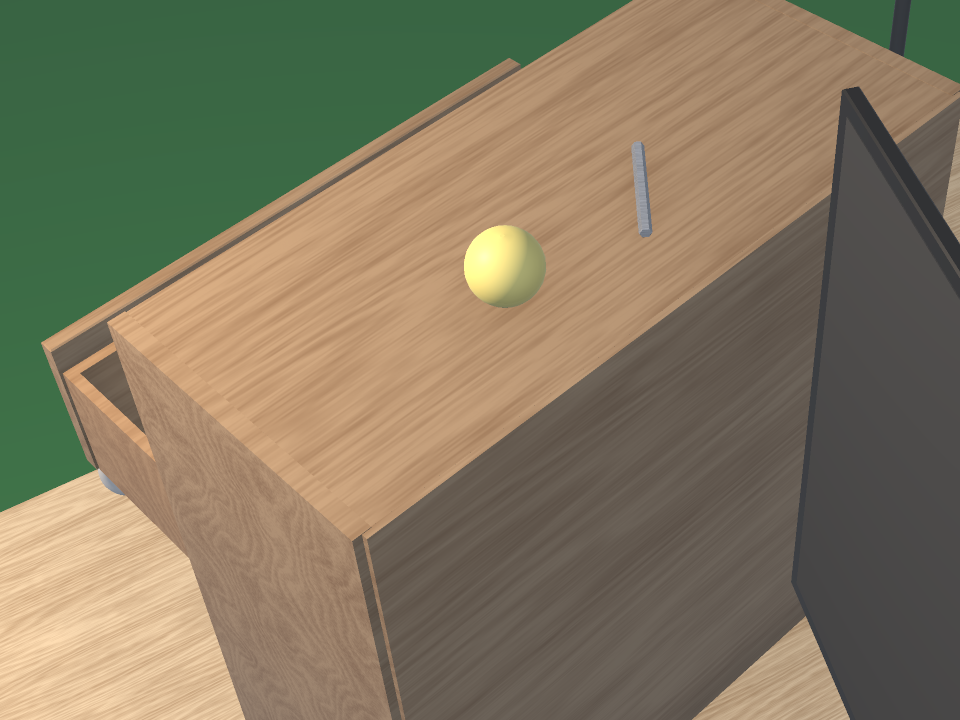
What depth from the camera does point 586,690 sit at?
36.40 inches

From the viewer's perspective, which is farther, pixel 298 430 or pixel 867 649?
pixel 867 649

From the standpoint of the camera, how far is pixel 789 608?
108.5 cm

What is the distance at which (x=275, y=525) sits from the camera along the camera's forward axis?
2.501ft

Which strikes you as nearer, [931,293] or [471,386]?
[931,293]

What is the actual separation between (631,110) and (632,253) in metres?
0.117

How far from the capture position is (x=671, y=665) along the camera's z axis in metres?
0.993

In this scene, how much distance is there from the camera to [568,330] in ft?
2.512

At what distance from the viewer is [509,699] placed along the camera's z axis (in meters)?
0.862

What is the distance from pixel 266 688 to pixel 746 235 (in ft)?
1.329

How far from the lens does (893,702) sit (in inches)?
31.73

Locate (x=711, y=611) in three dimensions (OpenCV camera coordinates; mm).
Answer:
(144, 157, 993)

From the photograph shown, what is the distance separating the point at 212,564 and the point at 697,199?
33.8 cm

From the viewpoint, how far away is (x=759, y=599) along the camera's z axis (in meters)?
1.039

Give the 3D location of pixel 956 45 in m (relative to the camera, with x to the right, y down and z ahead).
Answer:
(0.914, -0.603, 3.058)

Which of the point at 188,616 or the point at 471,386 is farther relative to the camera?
the point at 188,616

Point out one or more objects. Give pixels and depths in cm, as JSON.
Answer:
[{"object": "ball", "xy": [505, 266], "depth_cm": 75.1}]

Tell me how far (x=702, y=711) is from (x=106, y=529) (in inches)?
18.59
